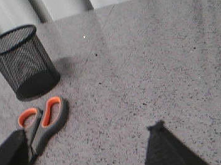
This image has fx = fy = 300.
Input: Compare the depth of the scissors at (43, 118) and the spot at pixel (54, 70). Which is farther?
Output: spot at pixel (54, 70)
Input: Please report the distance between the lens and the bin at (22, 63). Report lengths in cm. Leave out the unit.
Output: 46.8
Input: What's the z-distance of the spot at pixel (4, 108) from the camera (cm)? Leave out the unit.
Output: 50.4
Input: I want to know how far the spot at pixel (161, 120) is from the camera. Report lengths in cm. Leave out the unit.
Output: 35.1
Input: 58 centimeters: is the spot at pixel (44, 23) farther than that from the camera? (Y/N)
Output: Y.
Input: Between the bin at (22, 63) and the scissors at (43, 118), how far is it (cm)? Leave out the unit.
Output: 10.2
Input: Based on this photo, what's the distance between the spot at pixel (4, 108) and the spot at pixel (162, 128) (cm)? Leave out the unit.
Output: 44.0
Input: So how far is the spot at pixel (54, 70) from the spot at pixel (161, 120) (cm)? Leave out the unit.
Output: 22.8
